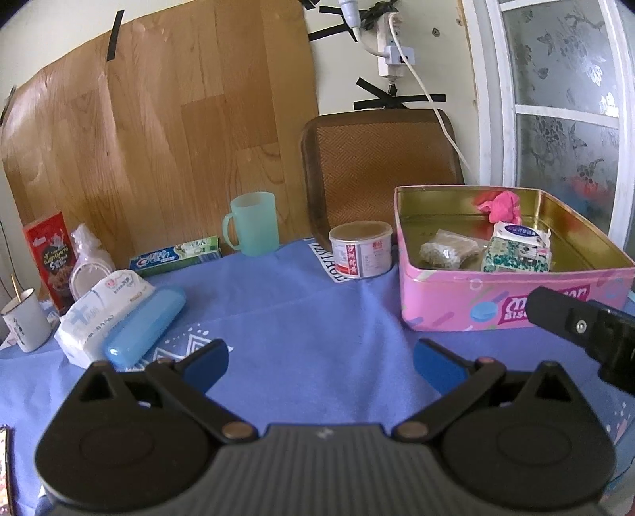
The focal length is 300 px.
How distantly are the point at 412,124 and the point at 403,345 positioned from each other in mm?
490

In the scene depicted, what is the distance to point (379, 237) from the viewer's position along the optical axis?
14.34 inches

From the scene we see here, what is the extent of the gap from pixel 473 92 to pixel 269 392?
2.529ft

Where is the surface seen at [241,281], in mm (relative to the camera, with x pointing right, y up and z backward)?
(-125, -12, -431)

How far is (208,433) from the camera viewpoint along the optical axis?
5.8 cm

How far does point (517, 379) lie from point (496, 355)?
19.1 cm

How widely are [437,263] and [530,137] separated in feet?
1.539

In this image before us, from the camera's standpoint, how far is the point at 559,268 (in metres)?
0.328

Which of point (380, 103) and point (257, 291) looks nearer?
point (257, 291)

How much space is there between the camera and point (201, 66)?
1.391ft

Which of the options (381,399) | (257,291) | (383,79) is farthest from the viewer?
(383,79)

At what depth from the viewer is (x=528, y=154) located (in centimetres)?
53.8

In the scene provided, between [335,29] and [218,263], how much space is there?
0.526 m

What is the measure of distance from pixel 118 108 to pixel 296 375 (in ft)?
1.945

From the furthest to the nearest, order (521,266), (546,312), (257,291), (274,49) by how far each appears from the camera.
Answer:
1. (274,49)
2. (257,291)
3. (521,266)
4. (546,312)

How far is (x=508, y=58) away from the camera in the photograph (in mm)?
455

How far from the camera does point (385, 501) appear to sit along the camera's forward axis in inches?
1.49

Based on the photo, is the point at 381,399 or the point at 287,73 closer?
the point at 381,399

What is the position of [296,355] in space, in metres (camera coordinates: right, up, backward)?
(-0.027, -0.079, -0.276)

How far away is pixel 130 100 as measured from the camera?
41.5 centimetres

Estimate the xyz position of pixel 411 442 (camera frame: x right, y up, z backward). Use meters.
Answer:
(0.019, -0.037, -0.055)

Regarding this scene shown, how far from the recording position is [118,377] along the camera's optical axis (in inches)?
2.79

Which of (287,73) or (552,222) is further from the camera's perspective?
(287,73)
